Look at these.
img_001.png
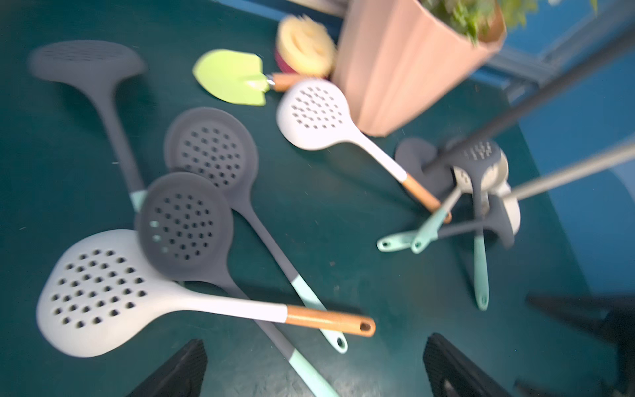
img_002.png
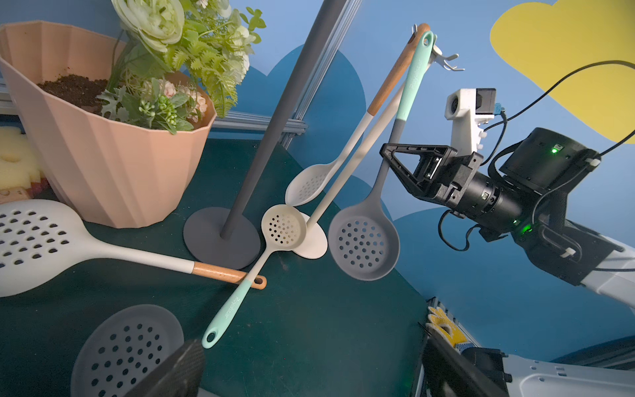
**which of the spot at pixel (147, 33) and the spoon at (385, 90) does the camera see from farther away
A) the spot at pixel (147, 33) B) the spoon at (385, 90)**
B) the spoon at (385, 90)

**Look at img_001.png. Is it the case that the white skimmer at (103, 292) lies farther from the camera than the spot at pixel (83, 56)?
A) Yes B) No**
B) No

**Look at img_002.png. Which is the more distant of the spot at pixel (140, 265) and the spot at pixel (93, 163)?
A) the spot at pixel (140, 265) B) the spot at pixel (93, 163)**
A) the spot at pixel (140, 265)

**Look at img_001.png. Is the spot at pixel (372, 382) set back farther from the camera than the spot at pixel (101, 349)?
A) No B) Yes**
B) Yes

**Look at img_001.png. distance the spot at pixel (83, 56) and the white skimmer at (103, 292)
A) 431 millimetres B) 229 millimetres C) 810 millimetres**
B) 229 millimetres

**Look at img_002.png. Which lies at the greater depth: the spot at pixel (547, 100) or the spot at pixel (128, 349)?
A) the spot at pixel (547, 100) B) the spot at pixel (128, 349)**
A) the spot at pixel (547, 100)

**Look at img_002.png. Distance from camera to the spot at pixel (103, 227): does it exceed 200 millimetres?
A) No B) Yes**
B) Yes

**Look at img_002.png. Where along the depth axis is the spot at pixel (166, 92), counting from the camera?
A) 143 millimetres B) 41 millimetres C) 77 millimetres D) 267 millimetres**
D) 267 millimetres

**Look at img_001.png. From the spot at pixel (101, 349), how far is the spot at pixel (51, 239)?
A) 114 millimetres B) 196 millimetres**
A) 114 millimetres

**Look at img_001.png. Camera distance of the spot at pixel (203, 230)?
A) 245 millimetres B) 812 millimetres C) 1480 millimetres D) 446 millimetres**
A) 245 millimetres

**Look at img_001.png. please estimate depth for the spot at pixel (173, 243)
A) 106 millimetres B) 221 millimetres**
B) 221 millimetres

